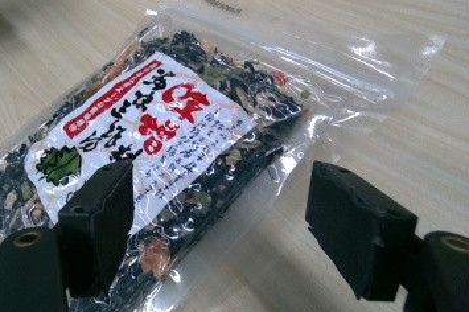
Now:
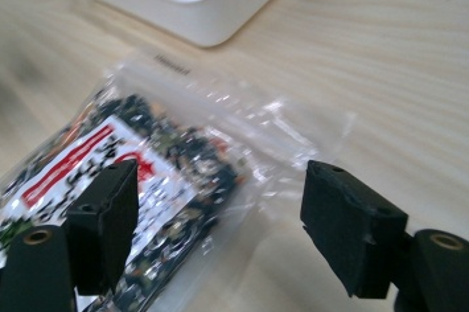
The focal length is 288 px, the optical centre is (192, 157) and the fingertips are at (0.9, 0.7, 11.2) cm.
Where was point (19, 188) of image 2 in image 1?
[60, 120]
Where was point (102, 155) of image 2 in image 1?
[150, 86]
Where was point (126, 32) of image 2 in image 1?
out of view
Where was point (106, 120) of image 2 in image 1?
[152, 56]
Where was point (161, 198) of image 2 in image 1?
[217, 128]
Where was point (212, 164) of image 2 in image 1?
[272, 96]
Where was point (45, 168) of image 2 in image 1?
[88, 101]
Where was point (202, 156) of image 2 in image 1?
[261, 88]
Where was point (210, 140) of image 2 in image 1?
[269, 74]
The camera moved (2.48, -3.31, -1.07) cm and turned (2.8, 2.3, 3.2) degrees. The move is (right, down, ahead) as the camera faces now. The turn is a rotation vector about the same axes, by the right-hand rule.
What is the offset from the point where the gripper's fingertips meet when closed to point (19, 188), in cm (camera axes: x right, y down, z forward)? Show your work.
In image 1: (60, 120)
Lens distortion: small
Without the rotation = (60, 120) rotated by (-2.8, -2.3, -3.2) degrees = (45, 141)
Disparity in y = 141 - 188 = -47 px
Pixels from centre = 141 - 157 = -16 px
Depth = (focal length * move down - pixels from centre * move ahead) / disparity = (288 * (-3.31) - (-16) * (-1.07)) / (-47) = (-953.28 - 17.12) / (-47) = -970.4 / (-47) = 20.6 cm
Right of the camera ≈ -12.5 cm
Down from the camera ≈ 2.3 cm
Offset = (right, down, depth) - fingertips = (-12.5, 2.3, 20.6) - (0.9, 0.7, 11.2) = (-13.4, 1.6, 9.4) cm
If I closed now, would that point be between the fingertips? no
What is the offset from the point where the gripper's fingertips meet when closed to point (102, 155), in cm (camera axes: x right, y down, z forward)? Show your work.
In image 1: (150, 86)
Lens distortion: small
Without the rotation = (150, 86) rotated by (-2.8, -2.3, -3.2) degrees = (135, 103)
Disparity in y = 103 - 155 = -52 px
Pixels from centre = 103 - 157 = -54 px
Depth = (focal length * move down - pixels from centre * move ahead) / disparity = (288 * (-3.31) - (-54) * (-1.07)) / (-52) = (-953.28 - 57.78) / (-52) = -1011.06 / (-52) = 19.4 cm
Right of the camera = (x - centre x) * depth / focal length = (102 - 192) * 19.4 / 288 = -6.1 cm
Down from the camera = (y - centre y) * depth / focal length = (155 - 157) * 19.4 / 288 = -0.1 cm
Offset = (right, down, depth) - fingertips = (-6.1, -0.1, 19.4) - (0.9, 0.7, 11.2) = (-7.0, -0.8, 8.2) cm
If I closed now, would that point be between the fingertips? no
